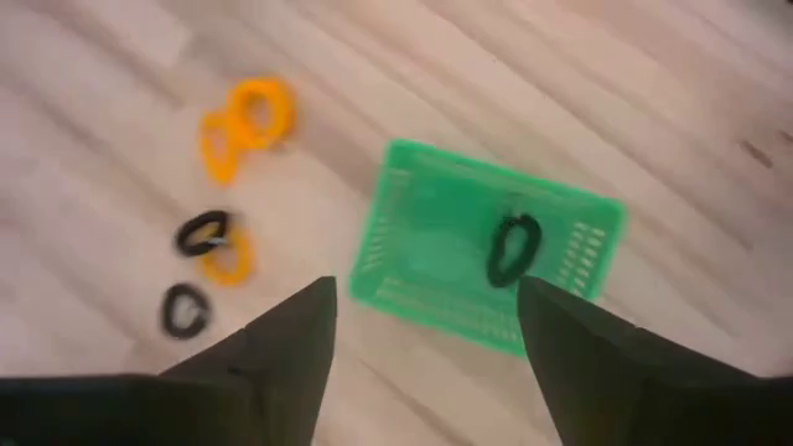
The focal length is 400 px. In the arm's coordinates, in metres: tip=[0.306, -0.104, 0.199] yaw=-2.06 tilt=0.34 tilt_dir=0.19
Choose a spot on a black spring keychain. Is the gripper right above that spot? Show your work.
Black spring keychain: at (502, 276)
Spot straight below the gripper: (463, 225)
Gap right in the image ≈ 0.030 m
Gap up in the image ≈ -0.037 m
Image right, in the arm's axes = (cos(yaw), sin(yaw)) = (cos(-2.06), sin(-2.06)) = (-0.470, -0.883)
Image up, in the arm's axes = (-sin(yaw), cos(yaw)) = (0.883, -0.470)
Move = gap right * image right + gap up * image up = 0.030 * (-0.470, -0.883) + (-0.037) * (0.883, -0.470) = (-0.047, -0.009) m
Goal = tip + move = (0.306, -0.104) + (-0.047, -0.009) = (0.259, -0.113) m
Length of the move = sqrt((-0.047)^2 + (-0.009)^2) = 0.048 m
Lined up (within 0.02 m)? 0.048 >= 0.02, so no
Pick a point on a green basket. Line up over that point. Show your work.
Green basket: at (447, 196)
Spot straight below the gripper: (463, 225)
Gap right in the image ≈ -0.012 m
Gap up in the image ≈ 0.023 m
Image right, in the arm's axes = (cos(yaw), sin(yaw)) = (cos(-2.06), sin(-2.06)) = (-0.470, -0.883)
Image up, in the arm's axes = (-sin(yaw), cos(yaw)) = (0.883, -0.470)
Move = gap right * image right + gap up * image up = -0.012 * (-0.470, -0.883) + 0.023 * (0.883, -0.470) = (0.026, 0.000) m
Goal = tip + move = (0.306, -0.104) + (0.026, 0.000) = (0.332, -0.104) m
Length of the move = sqrt(0.026^2 + 0.000^2) = 0.026 m
Lined up before the move (within 0.02 m)? 0.026 >= 0.02, so no
